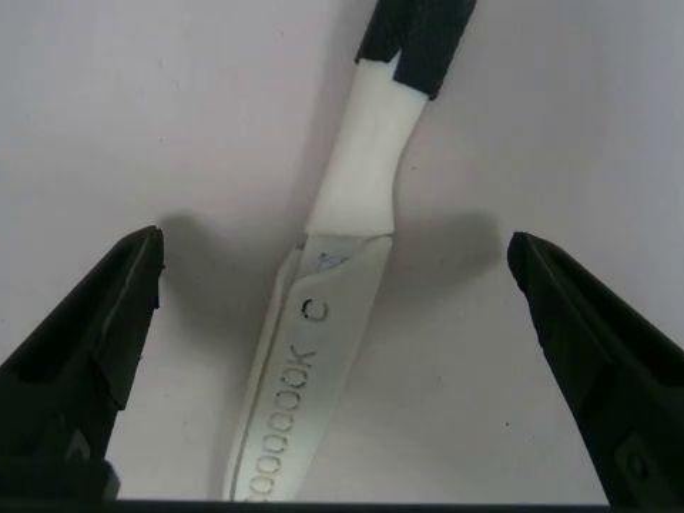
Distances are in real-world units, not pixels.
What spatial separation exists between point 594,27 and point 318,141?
86 millimetres

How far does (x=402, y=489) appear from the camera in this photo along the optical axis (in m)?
0.161

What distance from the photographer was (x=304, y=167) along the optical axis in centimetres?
14.3

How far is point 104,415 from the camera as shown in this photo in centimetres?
8.3

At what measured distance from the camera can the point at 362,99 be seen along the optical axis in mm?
122

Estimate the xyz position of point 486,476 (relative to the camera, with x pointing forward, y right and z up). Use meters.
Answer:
(0.163, 0.049, -0.075)

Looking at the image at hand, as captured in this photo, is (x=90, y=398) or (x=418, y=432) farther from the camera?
(x=418, y=432)

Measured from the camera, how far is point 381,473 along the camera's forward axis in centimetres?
15.9

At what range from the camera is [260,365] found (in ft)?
0.458

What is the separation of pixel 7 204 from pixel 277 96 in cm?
9.1

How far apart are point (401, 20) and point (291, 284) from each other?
7.4cm

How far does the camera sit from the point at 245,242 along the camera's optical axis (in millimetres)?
145

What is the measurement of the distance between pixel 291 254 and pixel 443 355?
0.061 meters

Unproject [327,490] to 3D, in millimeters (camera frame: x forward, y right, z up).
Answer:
(159, -6, -80)

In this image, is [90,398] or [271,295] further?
[271,295]

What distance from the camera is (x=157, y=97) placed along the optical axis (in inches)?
5.36

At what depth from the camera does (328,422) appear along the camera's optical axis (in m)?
0.146

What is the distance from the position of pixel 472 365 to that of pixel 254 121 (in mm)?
105

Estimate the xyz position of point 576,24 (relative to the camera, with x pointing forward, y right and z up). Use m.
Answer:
(0.138, 0.067, 0.067)

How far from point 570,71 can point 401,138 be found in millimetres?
58

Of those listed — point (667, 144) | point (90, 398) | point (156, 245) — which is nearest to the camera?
point (90, 398)

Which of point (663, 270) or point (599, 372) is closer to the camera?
point (599, 372)

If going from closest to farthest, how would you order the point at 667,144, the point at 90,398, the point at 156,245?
1. the point at 90,398
2. the point at 156,245
3. the point at 667,144
